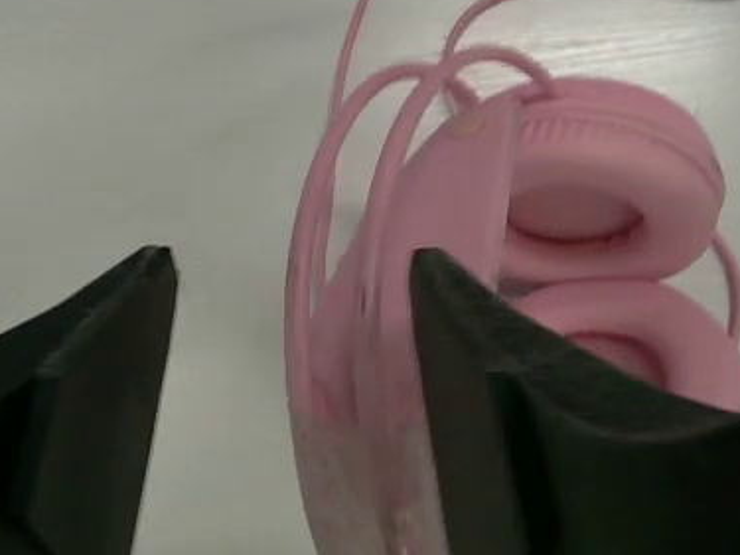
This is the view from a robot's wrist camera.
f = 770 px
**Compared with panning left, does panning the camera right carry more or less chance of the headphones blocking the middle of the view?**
more

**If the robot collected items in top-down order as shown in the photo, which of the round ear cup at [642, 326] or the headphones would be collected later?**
the round ear cup

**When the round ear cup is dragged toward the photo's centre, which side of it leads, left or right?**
left

